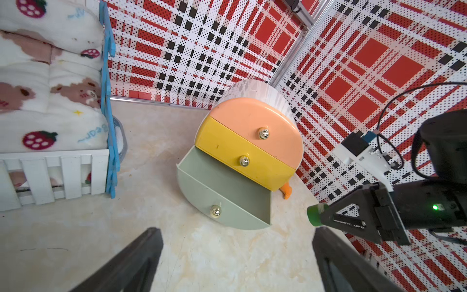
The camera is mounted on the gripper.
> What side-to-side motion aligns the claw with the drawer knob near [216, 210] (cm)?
3.8 centimeters to the left, roughly.
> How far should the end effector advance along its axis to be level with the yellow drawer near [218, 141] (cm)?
Around 25.2 centimeters to go.
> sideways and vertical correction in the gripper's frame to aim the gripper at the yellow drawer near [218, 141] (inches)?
Move the gripper 1.5 inches to the left and 2.6 inches down.
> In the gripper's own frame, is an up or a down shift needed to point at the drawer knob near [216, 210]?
In the gripper's frame, the vertical direction toward the drawer knob near [216, 210] is down.
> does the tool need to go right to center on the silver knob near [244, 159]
Yes
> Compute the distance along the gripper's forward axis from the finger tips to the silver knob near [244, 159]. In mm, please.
234 millimeters more.
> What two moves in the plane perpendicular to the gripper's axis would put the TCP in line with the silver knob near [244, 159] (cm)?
The alignment correction needed for the silver knob near [244, 159] in the gripper's own frame is 1.7 centimeters to the right and 9.7 centimeters down.
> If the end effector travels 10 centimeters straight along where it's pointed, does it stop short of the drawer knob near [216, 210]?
Yes
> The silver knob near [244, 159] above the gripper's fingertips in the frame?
Yes.
